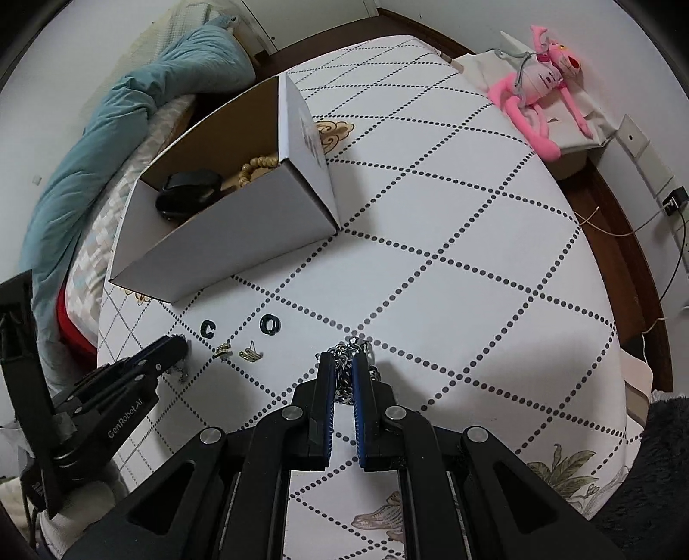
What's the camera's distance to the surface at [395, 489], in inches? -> It's about 4.5 inches away.
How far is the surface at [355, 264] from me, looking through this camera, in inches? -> It's 6.2 inches away.
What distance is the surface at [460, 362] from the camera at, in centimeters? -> About 12.3 centimeters.
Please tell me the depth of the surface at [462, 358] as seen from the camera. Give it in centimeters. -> Somewhere near 12.3 centimeters.
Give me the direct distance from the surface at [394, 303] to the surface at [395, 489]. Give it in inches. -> Roughly 4.2 inches in a straight line.
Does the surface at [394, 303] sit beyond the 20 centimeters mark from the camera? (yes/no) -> No
